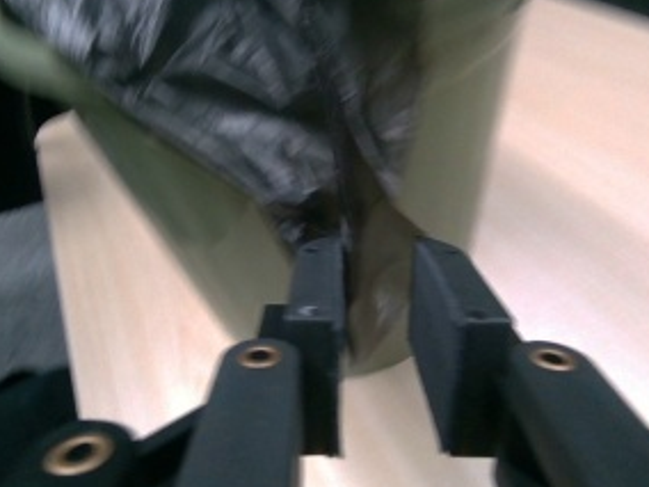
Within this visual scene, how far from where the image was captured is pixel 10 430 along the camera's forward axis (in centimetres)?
36.7

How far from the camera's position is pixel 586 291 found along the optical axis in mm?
289

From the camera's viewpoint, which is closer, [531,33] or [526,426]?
[526,426]

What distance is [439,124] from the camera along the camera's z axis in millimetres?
166

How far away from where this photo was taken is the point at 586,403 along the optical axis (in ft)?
0.193

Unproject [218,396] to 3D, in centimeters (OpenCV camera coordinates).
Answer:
(-1.3, 1.9, 6.1)

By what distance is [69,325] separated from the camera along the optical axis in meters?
0.328

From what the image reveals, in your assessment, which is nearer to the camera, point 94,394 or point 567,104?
point 94,394

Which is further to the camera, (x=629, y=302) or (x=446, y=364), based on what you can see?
(x=629, y=302)

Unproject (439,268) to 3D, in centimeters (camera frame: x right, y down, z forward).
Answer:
(2.1, 0.4, 8.9)

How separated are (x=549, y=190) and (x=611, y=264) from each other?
7.3 centimetres

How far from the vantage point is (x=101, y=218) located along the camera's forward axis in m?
0.404

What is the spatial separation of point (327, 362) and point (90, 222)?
0.379m

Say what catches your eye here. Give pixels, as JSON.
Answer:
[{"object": "bag", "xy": [220, 78]}]

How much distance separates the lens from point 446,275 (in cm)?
8.6

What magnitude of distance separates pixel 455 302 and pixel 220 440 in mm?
41

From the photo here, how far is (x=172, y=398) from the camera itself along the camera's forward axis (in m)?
0.277

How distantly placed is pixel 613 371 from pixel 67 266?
0.361 metres
